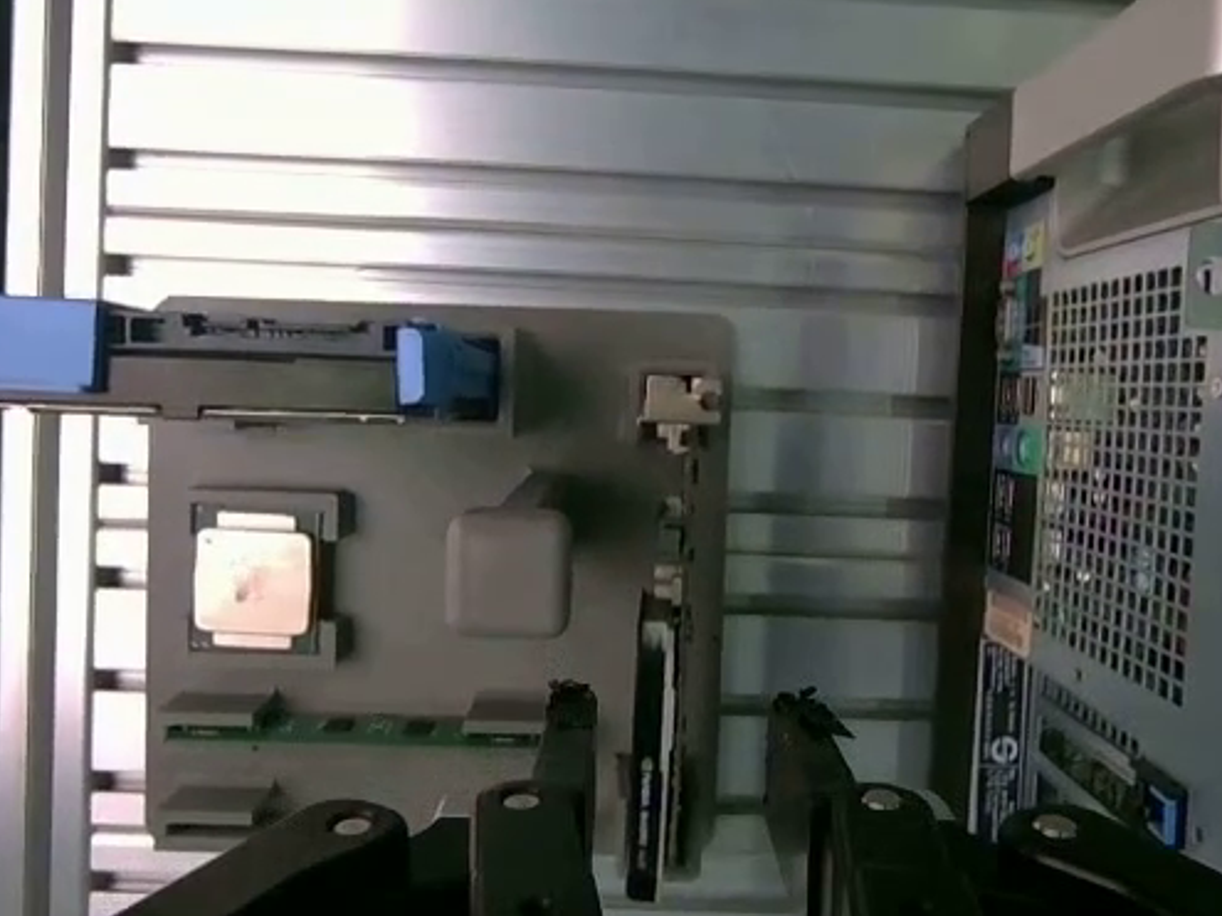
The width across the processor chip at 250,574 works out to 0.043 m.
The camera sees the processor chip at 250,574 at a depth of 0.348 m.
